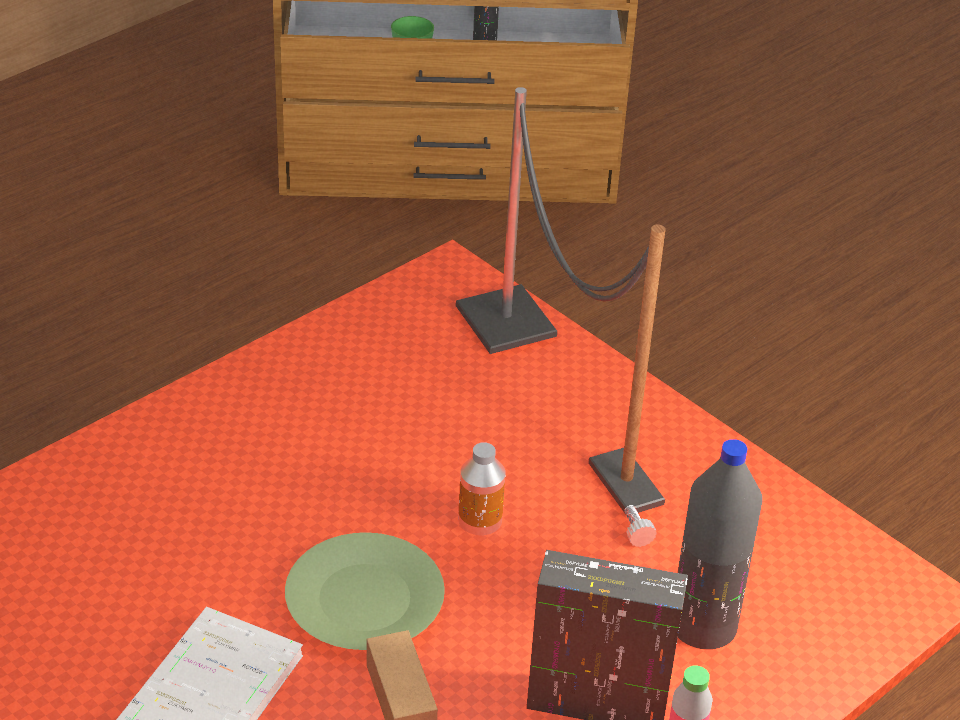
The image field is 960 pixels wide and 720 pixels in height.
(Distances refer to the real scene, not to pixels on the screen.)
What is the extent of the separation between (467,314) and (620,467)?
0.400 metres

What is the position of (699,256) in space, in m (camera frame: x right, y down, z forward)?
(0.485, -0.229, 4.089)

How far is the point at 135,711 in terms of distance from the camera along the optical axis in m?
2.230

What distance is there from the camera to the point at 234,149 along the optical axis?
4.337m

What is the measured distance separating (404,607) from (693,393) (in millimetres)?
1452

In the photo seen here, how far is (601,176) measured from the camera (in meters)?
4.170

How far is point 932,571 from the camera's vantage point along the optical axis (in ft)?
8.190

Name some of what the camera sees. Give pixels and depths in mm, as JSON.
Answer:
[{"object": "box", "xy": [399, 678], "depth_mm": 2248}, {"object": "bolt", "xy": [639, 528], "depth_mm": 2485}]

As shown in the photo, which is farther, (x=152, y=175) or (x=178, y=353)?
(x=152, y=175)

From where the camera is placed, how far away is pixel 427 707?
221.5cm

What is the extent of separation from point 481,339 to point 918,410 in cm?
126.0

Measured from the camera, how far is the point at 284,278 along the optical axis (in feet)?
13.008

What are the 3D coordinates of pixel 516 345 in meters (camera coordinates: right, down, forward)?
(0.056, -0.022, 2.820)

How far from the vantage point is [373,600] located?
2408mm

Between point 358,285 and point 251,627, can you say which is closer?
point 251,627

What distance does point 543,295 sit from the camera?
12.982ft

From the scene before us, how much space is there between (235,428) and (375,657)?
0.520 m

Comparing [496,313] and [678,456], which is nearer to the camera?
[678,456]
